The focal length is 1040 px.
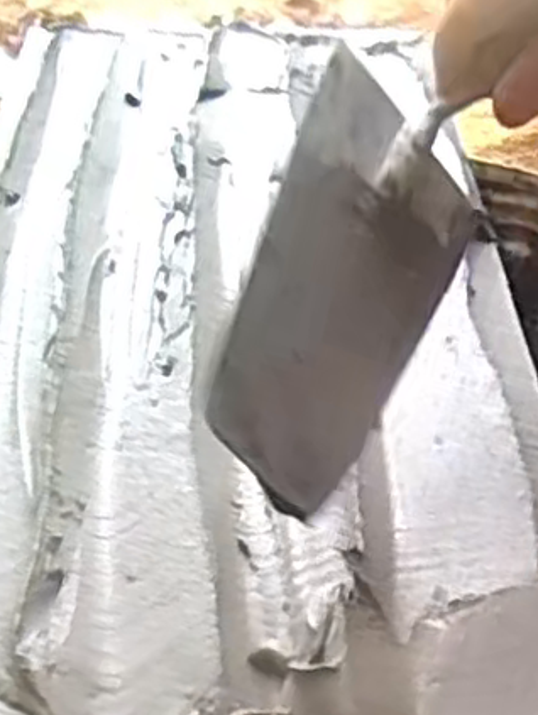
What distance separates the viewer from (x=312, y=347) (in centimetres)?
32.8

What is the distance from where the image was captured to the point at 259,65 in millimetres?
709

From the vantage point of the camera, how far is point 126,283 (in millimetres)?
522

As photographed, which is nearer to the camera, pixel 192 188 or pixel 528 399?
pixel 528 399

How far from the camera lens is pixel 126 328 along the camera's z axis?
19.28 inches

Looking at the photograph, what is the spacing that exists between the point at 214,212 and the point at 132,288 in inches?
2.99

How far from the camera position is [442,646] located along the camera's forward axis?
33.8 cm

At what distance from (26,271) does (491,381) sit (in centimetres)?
23.2

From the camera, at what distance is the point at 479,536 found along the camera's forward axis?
374 mm

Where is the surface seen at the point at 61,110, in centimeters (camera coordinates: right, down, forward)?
(-12.4, -14.5, 66.0)

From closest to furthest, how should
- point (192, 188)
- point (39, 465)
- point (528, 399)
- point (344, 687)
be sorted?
point (344, 687)
point (39, 465)
point (528, 399)
point (192, 188)

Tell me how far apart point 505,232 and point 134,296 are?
26.1 cm

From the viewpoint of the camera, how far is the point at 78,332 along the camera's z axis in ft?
1.54

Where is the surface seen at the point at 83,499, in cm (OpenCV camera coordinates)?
(-7.1, 5.4, 39.5)

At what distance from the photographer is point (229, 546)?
14.69 inches

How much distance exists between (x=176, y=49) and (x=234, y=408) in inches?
19.39

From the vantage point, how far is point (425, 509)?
0.39m

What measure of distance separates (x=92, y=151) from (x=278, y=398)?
1.092ft

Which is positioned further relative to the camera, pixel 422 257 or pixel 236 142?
pixel 236 142

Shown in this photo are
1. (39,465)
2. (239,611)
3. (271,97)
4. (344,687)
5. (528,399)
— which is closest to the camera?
(344,687)

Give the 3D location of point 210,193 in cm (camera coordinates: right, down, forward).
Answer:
(-3.1, -8.6, 58.2)

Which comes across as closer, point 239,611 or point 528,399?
point 239,611

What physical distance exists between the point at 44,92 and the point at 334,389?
1.358ft
